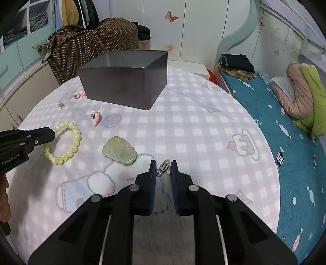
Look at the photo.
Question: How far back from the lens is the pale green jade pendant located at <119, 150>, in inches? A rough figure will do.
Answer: The depth is 5 in.

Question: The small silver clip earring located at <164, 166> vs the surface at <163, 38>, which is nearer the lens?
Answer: Looks like the small silver clip earring located at <164, 166>.

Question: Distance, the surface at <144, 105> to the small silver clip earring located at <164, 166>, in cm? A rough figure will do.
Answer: Looks like 10 cm.

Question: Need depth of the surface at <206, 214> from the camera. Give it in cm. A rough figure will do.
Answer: I'd say 5 cm.

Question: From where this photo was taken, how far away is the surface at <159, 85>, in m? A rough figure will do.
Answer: The camera is 0.20 m from the surface at <159, 85>.

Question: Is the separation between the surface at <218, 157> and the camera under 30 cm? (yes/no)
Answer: yes

